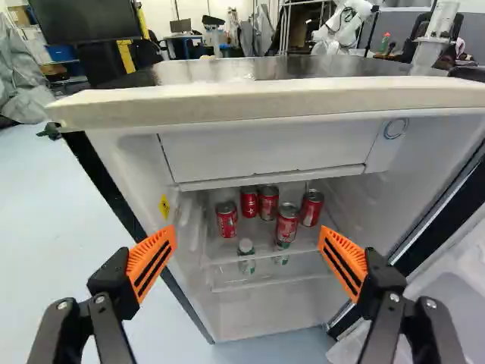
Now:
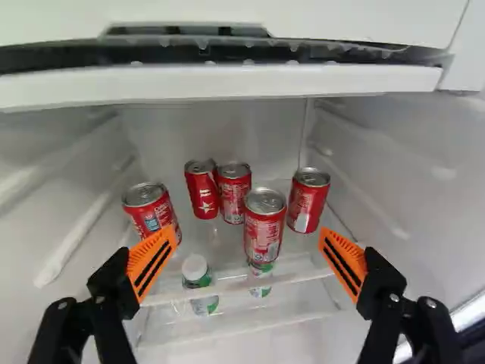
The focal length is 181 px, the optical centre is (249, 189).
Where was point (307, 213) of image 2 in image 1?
[311, 215]
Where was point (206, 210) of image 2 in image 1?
[251, 212]
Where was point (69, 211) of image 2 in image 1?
[194, 216]
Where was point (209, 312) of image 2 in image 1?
[251, 272]
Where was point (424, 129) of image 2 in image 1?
[367, 180]
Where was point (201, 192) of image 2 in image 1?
[248, 203]
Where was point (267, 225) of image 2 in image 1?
[290, 223]
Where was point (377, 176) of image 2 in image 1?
[349, 197]
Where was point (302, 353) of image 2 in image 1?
[306, 305]
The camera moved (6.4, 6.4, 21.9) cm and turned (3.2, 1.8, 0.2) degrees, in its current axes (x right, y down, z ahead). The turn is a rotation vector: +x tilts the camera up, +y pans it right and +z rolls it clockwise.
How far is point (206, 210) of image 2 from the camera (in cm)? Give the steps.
Same point in image 1: (251, 212)
Lens distortion: small
Corrected for the turn = (251, 212) rotated by (-3.2, -1.8, -0.2) degrees = (245, 222)
Disparity in x = 245 - 206 = 39 px
Pixels from centre = 245 - 249 = -4 px
Depth = (focal length * move right - pixels from centre * move ahead) / disparity = (181 * 6.4 - (-4) * 21.9) / 39 = (1158.4 - (-87.6)) / 39 = 1246 / 39 = 31.9 cm
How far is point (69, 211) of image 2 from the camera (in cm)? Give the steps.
Same point in image 1: (194, 216)
Lens distortion: small
Corrected for the turn = (194, 216) rotated by (-3.2, -1.8, -0.2) degrees = (187, 227)
Disparity in x = 187 - 69 = 118 px
Pixels from centre = 187 - 249 = -62 px
Depth = (focal length * move right - pixels from centre * move ahead) / disparity = (181 * 6.4 - (-62) * 21.9) / 118 = (1158.4 - (-1357.8)) / 118 = 2516.2 / 118 = 21.3 cm
